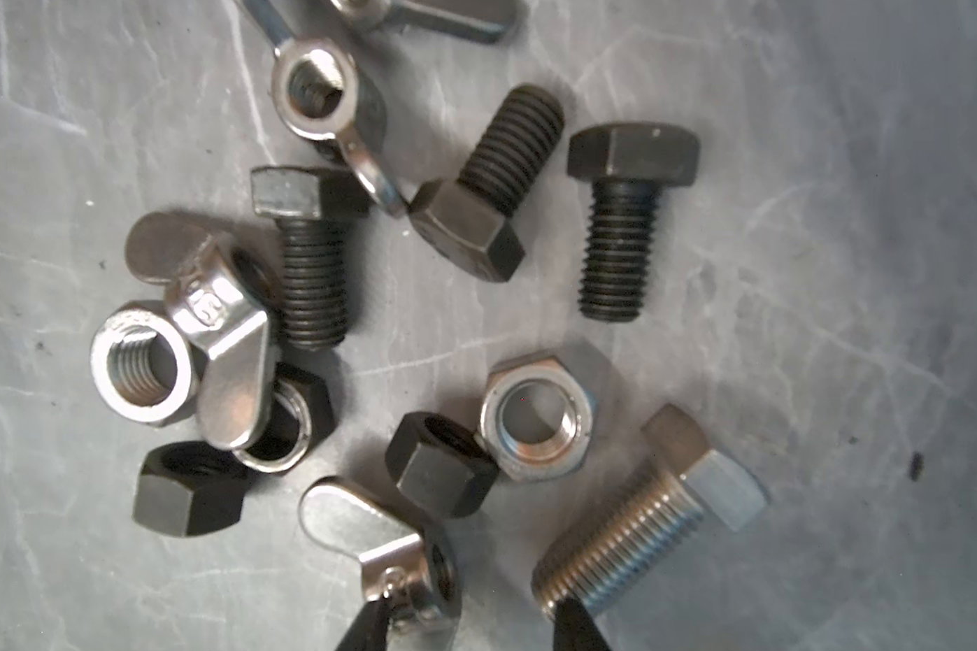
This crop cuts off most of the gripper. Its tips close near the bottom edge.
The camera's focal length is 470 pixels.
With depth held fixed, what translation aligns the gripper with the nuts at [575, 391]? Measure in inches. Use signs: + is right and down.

(0.9, -1.5)

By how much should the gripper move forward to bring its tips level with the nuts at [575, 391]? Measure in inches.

0.8

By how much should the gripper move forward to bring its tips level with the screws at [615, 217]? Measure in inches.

1.1

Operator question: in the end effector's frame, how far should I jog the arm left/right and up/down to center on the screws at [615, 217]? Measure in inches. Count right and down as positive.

(1.1, -2.7)

